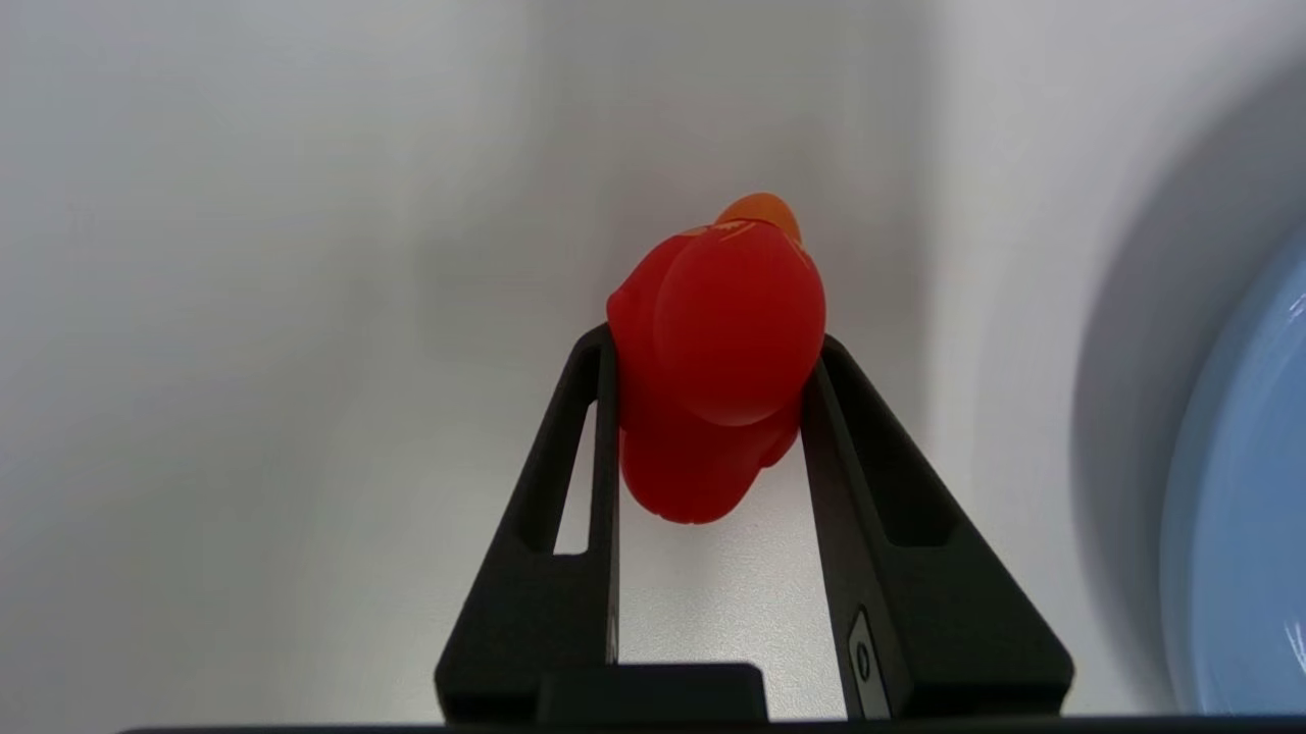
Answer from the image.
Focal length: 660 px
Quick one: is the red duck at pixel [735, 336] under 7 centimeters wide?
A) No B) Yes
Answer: B
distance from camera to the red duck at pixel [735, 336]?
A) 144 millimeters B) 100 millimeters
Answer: B
